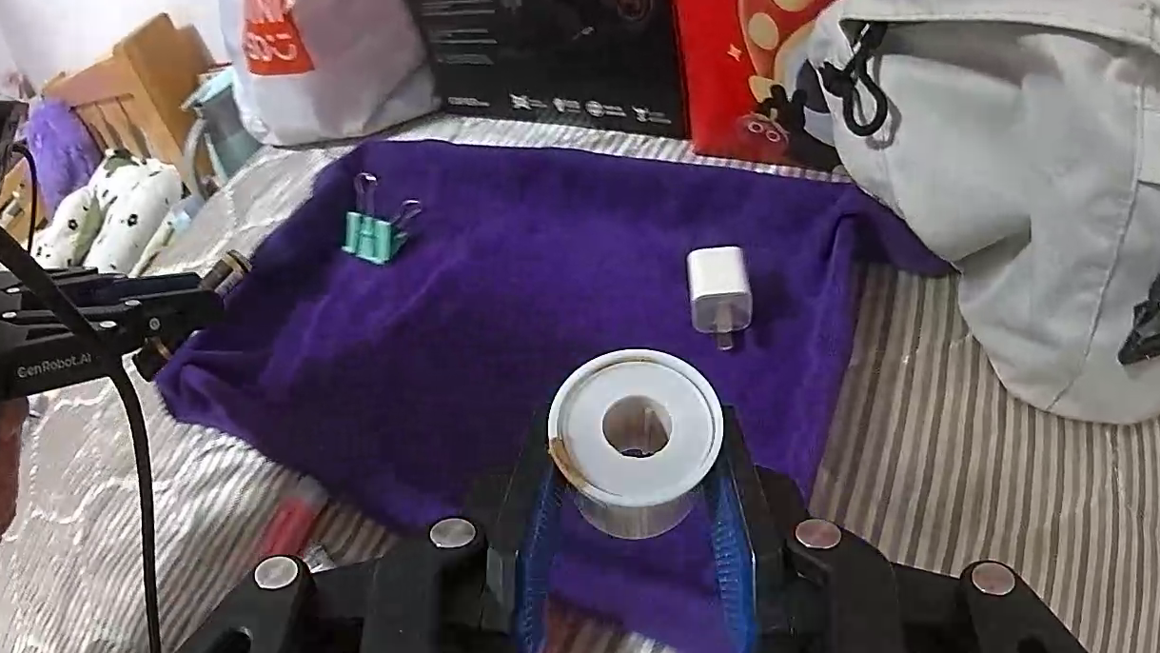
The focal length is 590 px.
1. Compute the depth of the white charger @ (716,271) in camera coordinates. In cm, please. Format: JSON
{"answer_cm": 25.9}
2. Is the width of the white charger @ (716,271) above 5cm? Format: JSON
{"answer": false}
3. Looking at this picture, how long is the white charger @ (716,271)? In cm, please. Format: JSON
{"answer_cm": 4.6}
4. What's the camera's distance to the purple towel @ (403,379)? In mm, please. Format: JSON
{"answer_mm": 275}
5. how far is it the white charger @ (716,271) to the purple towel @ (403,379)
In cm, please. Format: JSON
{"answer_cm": 16.2}
